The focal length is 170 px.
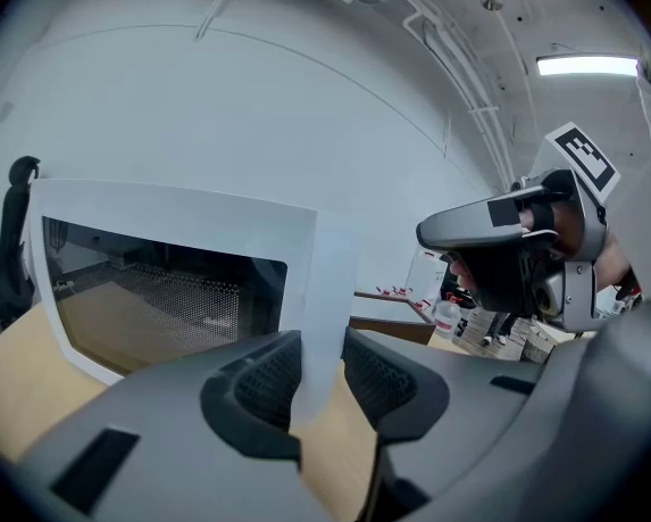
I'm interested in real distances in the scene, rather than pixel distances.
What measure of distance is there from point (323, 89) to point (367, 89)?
1.522 ft

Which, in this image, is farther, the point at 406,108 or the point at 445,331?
the point at 445,331

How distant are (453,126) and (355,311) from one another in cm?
313.1

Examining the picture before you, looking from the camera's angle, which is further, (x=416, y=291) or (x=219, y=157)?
(x=416, y=291)

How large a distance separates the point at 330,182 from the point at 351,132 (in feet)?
1.506

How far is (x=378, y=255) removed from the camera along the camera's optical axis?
5.259 ft

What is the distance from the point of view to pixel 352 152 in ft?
3.844

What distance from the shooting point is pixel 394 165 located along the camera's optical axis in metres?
1.405

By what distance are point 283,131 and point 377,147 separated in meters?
0.819

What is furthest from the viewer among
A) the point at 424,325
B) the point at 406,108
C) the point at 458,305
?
the point at 458,305

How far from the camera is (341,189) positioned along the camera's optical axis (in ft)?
3.985

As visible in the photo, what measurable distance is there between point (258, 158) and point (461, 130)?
3192mm

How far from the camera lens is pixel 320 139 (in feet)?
3.367

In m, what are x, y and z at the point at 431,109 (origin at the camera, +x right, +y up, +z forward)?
(1.323, 1.830, 1.471)

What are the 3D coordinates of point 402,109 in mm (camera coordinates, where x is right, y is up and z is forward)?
(791, 1500, 1278)

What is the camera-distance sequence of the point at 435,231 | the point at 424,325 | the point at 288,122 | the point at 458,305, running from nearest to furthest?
the point at 435,231, the point at 424,325, the point at 288,122, the point at 458,305

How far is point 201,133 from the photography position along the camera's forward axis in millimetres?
683

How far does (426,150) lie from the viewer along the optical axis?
157.9 centimetres

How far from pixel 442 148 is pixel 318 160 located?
1.876 m

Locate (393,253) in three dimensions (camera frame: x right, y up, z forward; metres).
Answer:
(0.700, 0.076, 1.705)

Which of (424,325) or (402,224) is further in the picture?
(402,224)

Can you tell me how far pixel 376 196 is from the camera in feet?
4.581

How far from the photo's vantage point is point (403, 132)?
135.8cm
